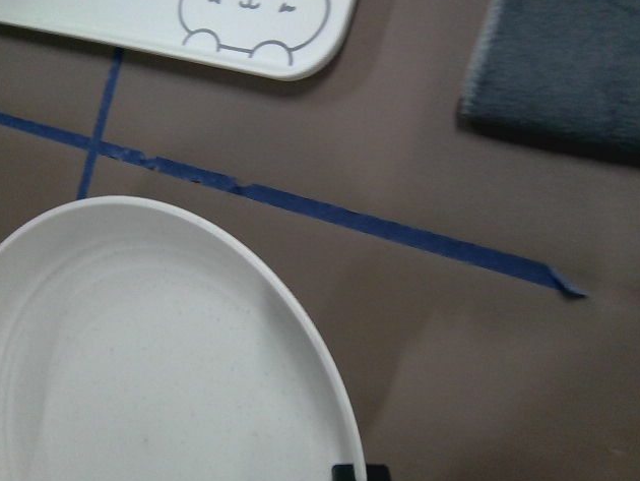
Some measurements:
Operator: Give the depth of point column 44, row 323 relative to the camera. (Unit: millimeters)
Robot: 211 millimeters
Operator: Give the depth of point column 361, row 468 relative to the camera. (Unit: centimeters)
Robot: 15.2 centimeters
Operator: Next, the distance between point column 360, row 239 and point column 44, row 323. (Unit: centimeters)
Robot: 15.5 centimeters
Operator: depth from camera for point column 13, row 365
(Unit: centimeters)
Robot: 21.6 centimeters
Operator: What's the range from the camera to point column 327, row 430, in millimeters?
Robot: 169 millimeters
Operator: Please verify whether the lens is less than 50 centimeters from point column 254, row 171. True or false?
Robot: true
